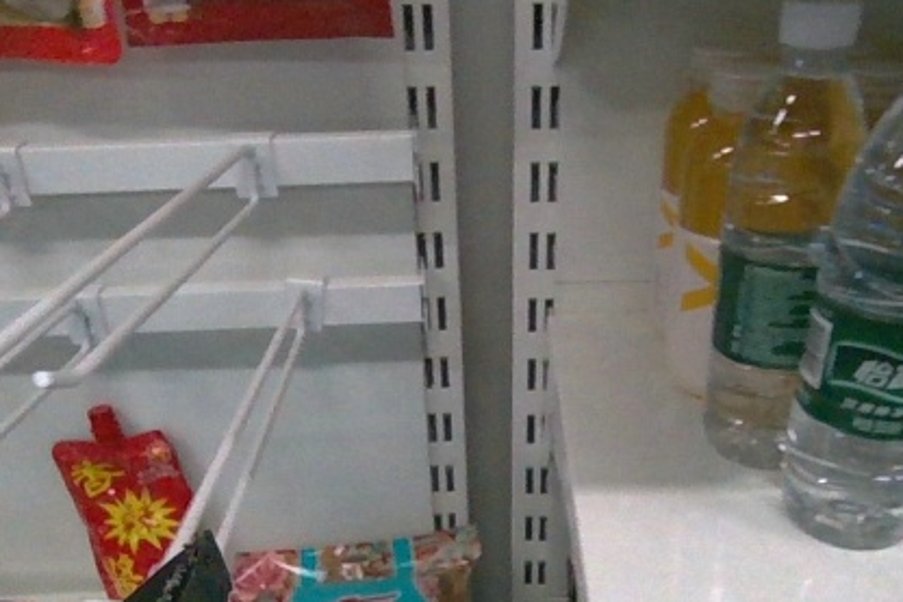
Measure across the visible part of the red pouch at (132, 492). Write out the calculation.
Physical size ≈ 8.4 cm
Edges: (82, 513), (181, 473)
Size in the image = sqrt((181 - 82)^2 + (513 - 473)^2) = 107 px
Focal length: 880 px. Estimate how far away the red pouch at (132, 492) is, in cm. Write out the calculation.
Depth = focal length * physical size / size in the image = 880 * 8.4 / 107 = 69.1 cm
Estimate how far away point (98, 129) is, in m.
0.535
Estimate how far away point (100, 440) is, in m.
0.649
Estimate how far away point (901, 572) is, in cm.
38.6
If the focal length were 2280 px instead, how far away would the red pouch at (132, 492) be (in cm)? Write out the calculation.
Depth = focal length * physical size / size in the image = 2280 * 8.4 / 107 = 179.0 cm
